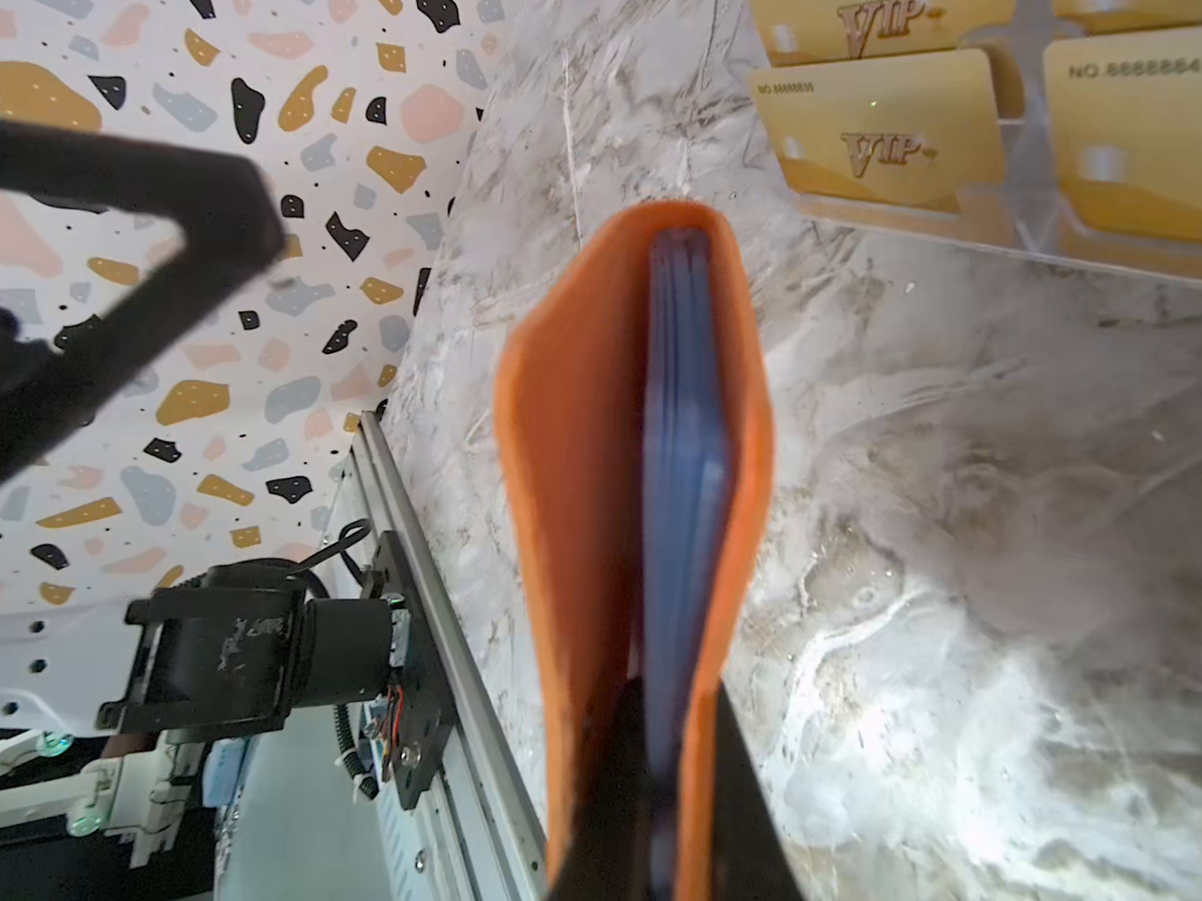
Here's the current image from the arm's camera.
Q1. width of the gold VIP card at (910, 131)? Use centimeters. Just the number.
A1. 4.3

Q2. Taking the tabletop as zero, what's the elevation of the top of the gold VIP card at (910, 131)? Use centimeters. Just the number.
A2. 4.6

